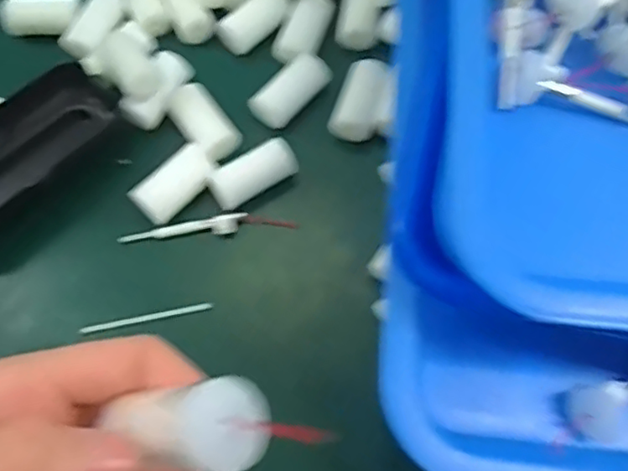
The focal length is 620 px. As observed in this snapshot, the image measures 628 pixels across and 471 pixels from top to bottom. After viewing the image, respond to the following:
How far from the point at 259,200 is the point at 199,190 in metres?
0.031

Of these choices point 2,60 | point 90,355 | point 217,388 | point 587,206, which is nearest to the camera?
point 217,388

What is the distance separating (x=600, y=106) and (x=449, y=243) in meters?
0.088

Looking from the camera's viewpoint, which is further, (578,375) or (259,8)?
(259,8)

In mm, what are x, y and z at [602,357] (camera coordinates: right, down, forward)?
(118, 50, 258)

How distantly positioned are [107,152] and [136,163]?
0.016 m

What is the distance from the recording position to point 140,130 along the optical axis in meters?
0.329

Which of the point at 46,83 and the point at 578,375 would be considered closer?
the point at 578,375

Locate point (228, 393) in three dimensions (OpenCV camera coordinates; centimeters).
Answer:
(-2.1, 3.8, 15.2)

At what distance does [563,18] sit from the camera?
244mm

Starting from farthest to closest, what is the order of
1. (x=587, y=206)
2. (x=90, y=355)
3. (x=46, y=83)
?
(x=46, y=83), (x=587, y=206), (x=90, y=355)

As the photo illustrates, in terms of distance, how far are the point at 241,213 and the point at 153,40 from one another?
0.396ft

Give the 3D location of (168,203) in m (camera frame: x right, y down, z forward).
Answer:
(-0.073, -0.016, 0.312)

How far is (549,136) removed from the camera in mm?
240

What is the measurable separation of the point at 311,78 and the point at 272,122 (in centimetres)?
3.2

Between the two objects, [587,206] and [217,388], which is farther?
[587,206]

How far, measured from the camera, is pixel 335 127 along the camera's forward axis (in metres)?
0.322

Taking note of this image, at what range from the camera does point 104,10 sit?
0.356m

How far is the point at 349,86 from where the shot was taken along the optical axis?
1.064 ft

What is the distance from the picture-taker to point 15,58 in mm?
383

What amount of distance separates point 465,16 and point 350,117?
97mm

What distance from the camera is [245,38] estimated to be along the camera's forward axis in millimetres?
349

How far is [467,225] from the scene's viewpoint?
0.720 ft
